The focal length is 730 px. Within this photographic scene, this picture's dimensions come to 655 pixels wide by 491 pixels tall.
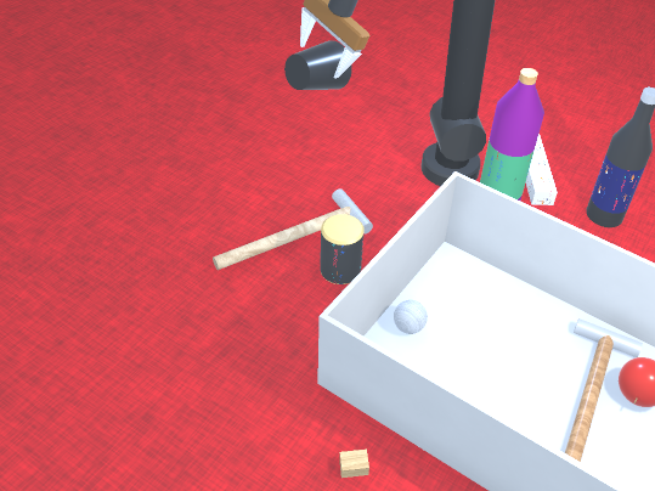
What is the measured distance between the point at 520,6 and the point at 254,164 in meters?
1.025

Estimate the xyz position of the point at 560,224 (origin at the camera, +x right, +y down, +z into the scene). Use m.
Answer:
(0.387, -0.035, 1.187)

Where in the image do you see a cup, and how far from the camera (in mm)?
(317,68), 1277 mm

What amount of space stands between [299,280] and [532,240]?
1.370ft

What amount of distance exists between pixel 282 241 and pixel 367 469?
467 millimetres

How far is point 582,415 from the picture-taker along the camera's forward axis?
1103 mm

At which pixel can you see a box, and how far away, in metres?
(541,178), 1.470 metres

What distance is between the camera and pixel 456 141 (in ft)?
4.636

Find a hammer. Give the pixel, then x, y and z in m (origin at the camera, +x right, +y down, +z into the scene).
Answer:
(596, 379), at (0.427, 0.214, 1.145)

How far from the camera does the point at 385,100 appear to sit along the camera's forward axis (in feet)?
5.605

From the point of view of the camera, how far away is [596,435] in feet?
3.630

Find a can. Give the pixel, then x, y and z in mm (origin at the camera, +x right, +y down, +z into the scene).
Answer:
[342, 248], at (25, 5, 1240)

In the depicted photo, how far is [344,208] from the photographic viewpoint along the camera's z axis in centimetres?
141.2

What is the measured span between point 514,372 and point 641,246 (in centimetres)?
42.5

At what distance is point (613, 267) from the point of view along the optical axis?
1175mm

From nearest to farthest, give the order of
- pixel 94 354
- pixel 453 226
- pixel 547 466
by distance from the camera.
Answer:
1. pixel 547 466
2. pixel 94 354
3. pixel 453 226

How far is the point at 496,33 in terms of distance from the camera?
1.942 meters

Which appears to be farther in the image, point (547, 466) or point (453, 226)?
point (453, 226)

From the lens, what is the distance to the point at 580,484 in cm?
90.9

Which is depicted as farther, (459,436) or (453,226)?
(453,226)

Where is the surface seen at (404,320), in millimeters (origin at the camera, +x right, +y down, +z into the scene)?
(126, 122, 1200)
